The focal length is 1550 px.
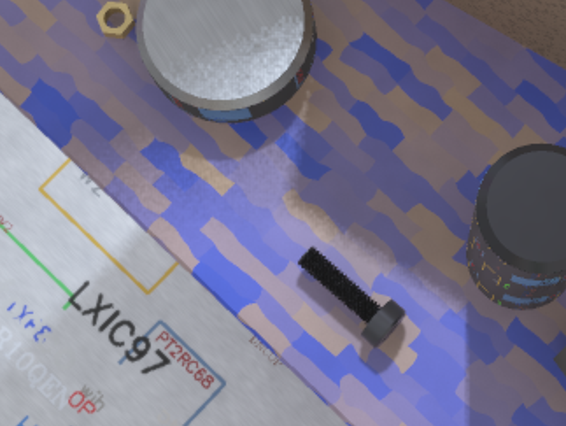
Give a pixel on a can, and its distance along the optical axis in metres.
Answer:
(226, 32), 0.739 metres

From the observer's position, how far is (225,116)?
29.47 inches

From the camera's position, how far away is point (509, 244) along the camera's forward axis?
61.0cm

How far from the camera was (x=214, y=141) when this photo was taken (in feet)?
2.513

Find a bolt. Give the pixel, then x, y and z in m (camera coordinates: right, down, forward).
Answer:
[354, 298], at (0.034, 0.040, 0.732)

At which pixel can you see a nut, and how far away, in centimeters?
(109, 13), 77.8 centimeters

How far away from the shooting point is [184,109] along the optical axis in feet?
2.489

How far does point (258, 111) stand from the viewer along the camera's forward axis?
0.749m
